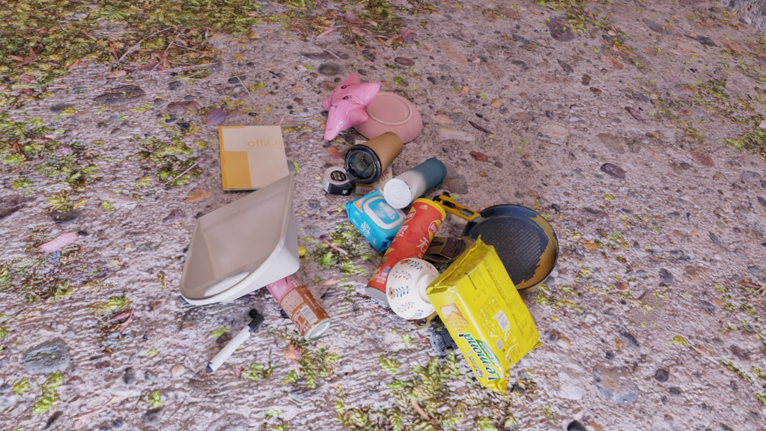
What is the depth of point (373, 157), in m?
1.175
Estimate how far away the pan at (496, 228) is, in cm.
110.2
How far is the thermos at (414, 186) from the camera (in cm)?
120.4
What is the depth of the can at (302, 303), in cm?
99.3
